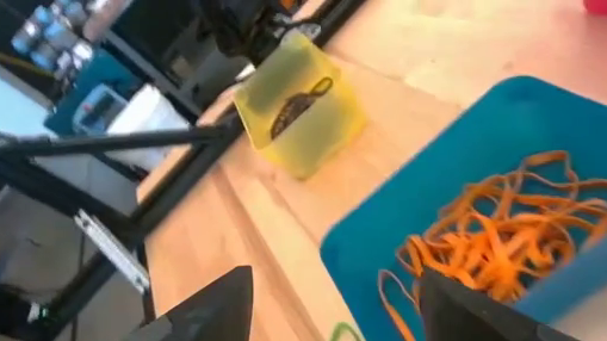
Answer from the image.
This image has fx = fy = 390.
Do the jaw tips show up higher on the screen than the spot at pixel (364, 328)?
Yes.

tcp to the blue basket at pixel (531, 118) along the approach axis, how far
The along-axis distance from the fingertips to the blue basket at pixel (531, 118) works out to 181 millimeters.

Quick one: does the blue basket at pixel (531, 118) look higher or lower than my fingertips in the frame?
In the frame, the blue basket at pixel (531, 118) appears higher than the fingertips.

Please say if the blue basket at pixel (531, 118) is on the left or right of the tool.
To line up with the blue basket at pixel (531, 118), the gripper must shift right.

